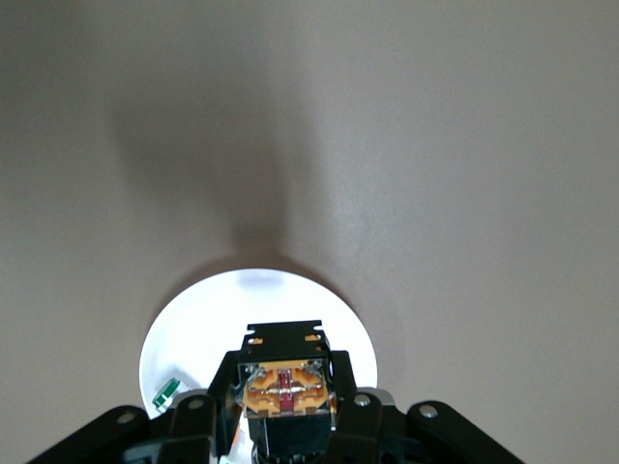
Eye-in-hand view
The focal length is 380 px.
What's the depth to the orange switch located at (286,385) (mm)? approx. 136 millimeters
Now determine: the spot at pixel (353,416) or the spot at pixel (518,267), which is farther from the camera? the spot at pixel (518,267)
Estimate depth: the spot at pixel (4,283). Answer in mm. approx. 288 millimeters
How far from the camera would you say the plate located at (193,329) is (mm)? approx. 294 millimeters
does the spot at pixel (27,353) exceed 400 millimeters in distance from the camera no
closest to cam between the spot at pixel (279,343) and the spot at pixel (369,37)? the spot at pixel (279,343)
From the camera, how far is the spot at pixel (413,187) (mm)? approx. 281 millimeters
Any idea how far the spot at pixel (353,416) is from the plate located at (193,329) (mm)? approx. 215 millimeters
